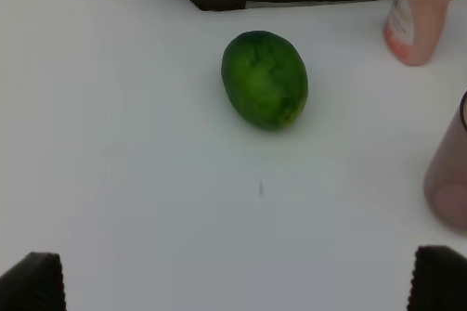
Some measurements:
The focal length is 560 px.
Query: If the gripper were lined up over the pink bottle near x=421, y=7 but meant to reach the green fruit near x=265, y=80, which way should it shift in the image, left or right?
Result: Left
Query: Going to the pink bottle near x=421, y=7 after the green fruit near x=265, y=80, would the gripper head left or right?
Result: Right
